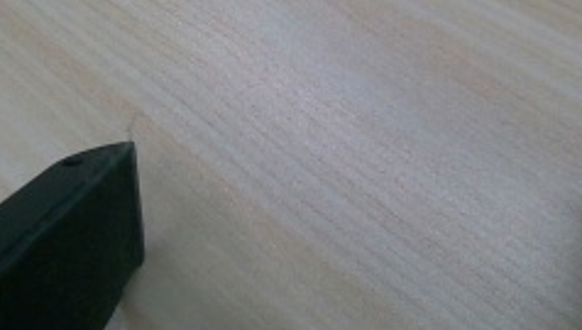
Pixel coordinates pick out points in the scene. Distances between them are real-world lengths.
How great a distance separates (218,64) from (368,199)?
4.5 centimetres

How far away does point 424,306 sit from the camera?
0.095m

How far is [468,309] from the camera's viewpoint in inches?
3.71

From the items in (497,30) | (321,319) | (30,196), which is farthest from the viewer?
(497,30)

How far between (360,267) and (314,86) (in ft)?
0.131

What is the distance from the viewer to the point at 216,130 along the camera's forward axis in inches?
4.41

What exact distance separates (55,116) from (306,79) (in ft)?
0.177

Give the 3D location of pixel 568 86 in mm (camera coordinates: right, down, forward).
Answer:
(60, -17, 110)

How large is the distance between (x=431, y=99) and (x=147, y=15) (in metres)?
0.068

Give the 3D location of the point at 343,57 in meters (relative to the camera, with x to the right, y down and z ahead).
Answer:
(0.012, -0.024, 0.116)

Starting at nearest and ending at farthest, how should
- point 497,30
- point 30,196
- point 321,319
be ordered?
point 30,196
point 321,319
point 497,30

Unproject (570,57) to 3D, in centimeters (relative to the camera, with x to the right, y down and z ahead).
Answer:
(6.3, -2.4, 11.2)

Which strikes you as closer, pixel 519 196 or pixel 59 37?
pixel 519 196

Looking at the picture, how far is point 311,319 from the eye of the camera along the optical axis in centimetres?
9.6

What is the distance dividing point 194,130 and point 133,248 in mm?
30

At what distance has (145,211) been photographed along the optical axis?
10.6 centimetres

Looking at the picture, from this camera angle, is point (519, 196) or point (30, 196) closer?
point (30, 196)

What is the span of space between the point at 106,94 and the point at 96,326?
2.26 inches

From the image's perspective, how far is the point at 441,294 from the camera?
0.313ft

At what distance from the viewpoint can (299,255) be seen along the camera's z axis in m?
0.101

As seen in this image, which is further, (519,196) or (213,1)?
(213,1)

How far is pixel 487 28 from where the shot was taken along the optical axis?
11.7 cm

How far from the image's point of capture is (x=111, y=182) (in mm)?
77
